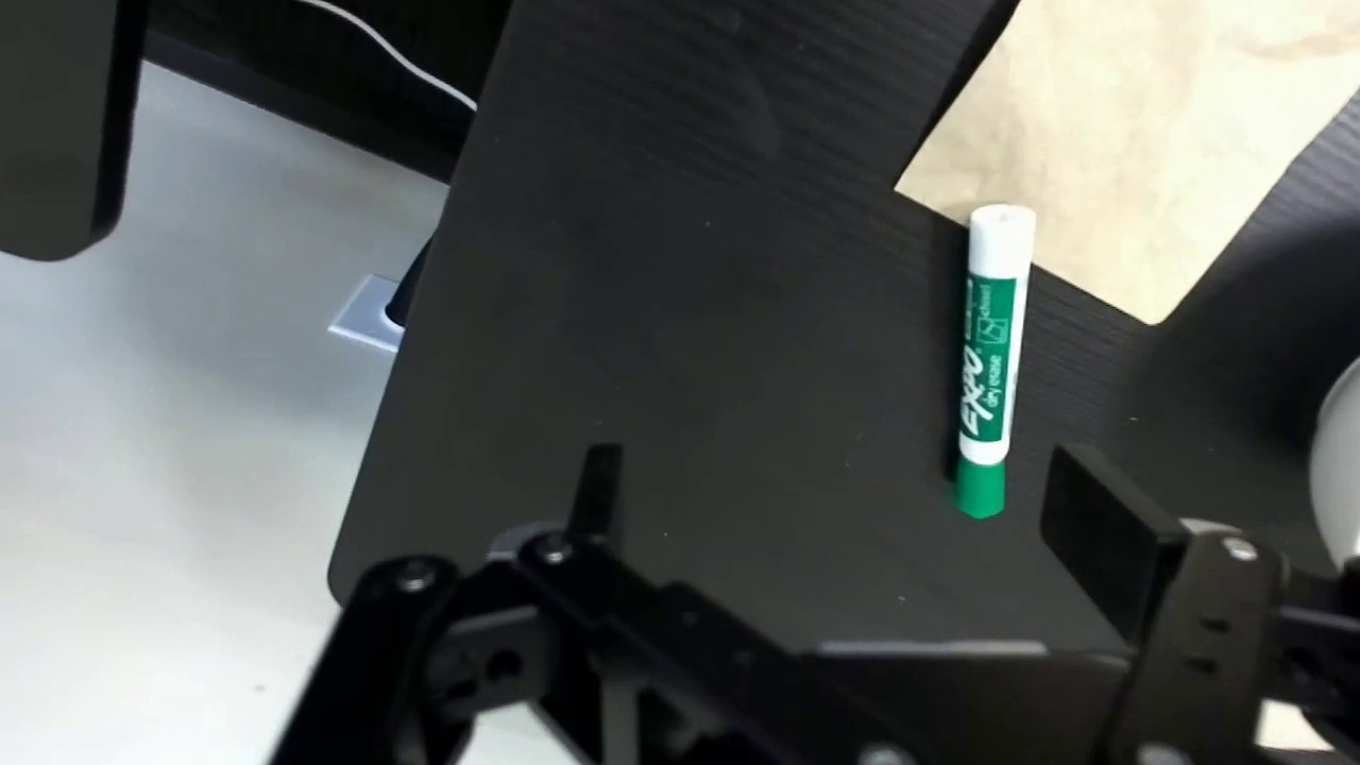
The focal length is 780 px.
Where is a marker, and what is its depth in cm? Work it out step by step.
Position in the image: (999, 221)
Opposite edges: (962, 358), (1017, 363)
Size in the image = √((1017 - 962)² + (363 - 358)²) = 55 px
Physical size ≈ 1.7 cm
Distance = focal length × physical size / size in the image = 780 × 1.7 / 55 = 24.1 cm
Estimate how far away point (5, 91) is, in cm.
26.4
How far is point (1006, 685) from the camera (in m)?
0.090
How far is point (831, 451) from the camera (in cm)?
30.2
